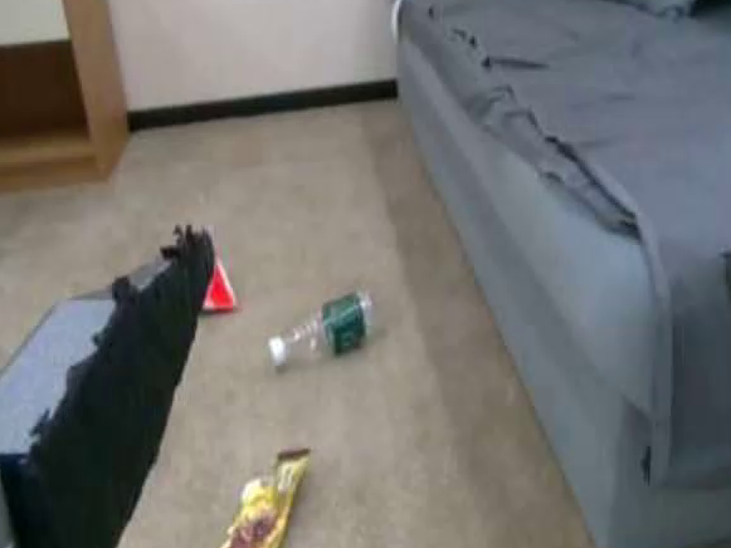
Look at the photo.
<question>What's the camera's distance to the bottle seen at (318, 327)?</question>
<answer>It's 103.4 centimetres away.</answer>
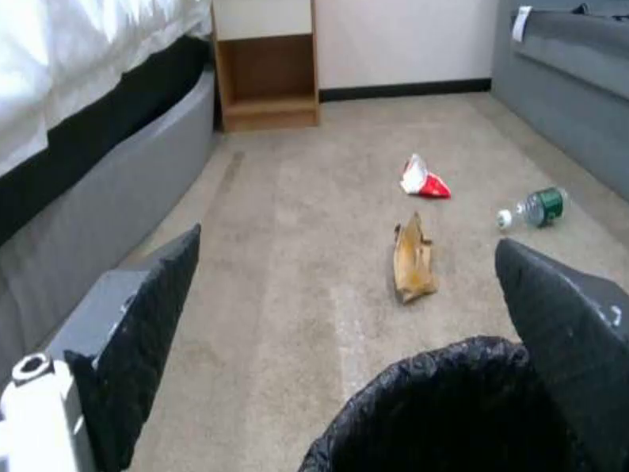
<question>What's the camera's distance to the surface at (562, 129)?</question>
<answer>It's 123.0 centimetres away.</answer>
